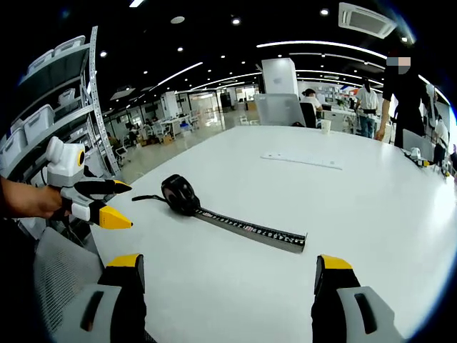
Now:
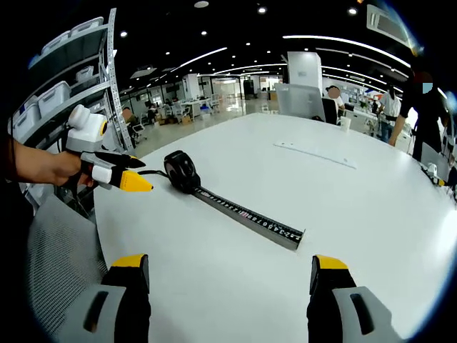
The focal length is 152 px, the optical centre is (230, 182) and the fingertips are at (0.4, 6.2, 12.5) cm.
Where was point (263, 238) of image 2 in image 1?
[268, 247]
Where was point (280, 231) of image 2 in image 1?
[285, 239]
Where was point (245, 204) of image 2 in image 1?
[246, 219]
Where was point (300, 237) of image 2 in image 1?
[303, 241]
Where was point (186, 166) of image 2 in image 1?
[186, 190]
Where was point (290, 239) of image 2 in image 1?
[295, 244]
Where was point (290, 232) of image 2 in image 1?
[294, 238]
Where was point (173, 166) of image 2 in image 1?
[173, 191]
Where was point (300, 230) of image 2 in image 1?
[302, 234]
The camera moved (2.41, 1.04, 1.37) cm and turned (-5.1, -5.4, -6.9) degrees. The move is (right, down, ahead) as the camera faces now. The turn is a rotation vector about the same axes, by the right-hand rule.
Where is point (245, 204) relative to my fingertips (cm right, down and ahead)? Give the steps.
Same point in image 1: (246, 219)
Lens distortion: too large to triangulate
Depth: about 27.2 cm
Right of the camera = (x - centre x) * depth / focal length = (245 - 230) * 27.2 / 152 = 2.7 cm
Down from the camera = (y - centre y) * depth / focal length = (204 - 182) * 27.2 / 152 = 3.9 cm
From the fingertips = (right, down, depth) - fingertips = (2.7, 3.9, 27.2) - (0.4, 6.2, 12.5) = (2.3, -2.3, 14.7) cm
Between the fingers? no
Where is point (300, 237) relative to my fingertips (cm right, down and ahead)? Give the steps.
Same point in image 1: (303, 241)
Lens distortion: too large to triangulate
Depth: about 18.5 cm
Right of the camera: about 9.8 cm
Down from the camera: about 7.6 cm
From the fingertips = (right, down, depth) - fingertips = (9.8, 7.6, 18.5) - (0.4, 6.2, 12.5) = (9.4, 1.4, 6.0) cm
Between the fingers? no
